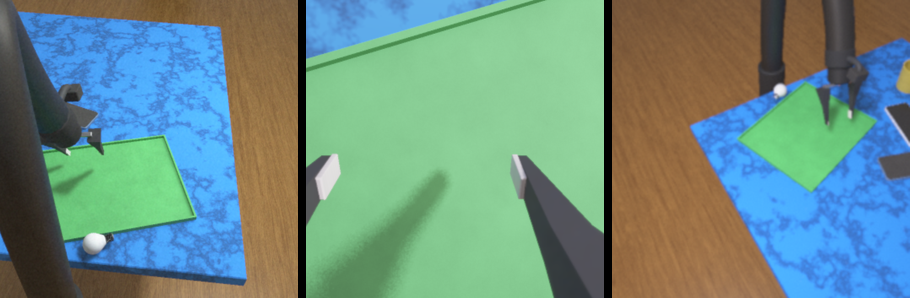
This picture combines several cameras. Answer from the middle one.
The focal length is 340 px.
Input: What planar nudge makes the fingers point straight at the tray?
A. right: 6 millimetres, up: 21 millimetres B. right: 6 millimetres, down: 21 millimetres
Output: B
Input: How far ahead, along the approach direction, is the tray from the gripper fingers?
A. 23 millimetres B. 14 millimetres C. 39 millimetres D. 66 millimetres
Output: C
